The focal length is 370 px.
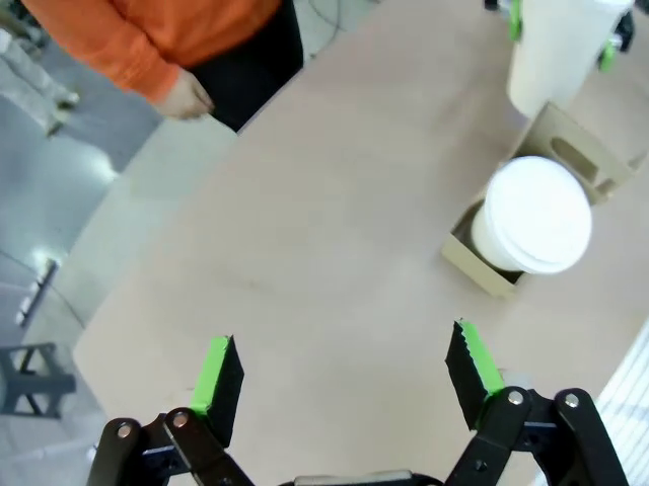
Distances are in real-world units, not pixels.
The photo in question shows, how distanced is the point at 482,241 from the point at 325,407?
0.846 ft

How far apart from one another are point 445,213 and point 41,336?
2.246 meters

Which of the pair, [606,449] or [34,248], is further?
[34,248]

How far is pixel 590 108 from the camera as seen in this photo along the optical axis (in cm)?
41.2

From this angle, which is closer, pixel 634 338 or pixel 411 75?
pixel 634 338

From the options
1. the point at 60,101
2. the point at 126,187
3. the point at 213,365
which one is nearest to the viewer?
the point at 213,365

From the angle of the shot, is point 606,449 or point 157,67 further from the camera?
point 157,67

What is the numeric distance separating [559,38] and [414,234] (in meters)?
0.274

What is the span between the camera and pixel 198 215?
495mm

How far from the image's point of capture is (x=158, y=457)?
8.5 cm

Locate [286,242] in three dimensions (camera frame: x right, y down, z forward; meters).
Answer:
(-0.047, -0.007, 0.460)

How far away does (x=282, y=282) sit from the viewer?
0.449 metres

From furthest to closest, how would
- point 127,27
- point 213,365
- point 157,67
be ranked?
point 157,67 → point 127,27 → point 213,365

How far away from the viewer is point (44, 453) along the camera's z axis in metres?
1.072

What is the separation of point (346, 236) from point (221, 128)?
140.7 centimetres

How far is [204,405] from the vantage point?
0.100 m

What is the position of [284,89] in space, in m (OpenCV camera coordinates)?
(-0.059, -0.237, 0.513)

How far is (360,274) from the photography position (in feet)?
1.417

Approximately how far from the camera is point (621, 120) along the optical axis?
15.66 inches

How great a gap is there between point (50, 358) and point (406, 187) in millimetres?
2107

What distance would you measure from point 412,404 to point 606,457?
348 mm

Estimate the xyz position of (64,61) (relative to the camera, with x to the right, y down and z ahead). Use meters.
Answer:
(-2.159, -1.557, 2.219)

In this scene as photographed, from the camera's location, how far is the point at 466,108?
0.450m
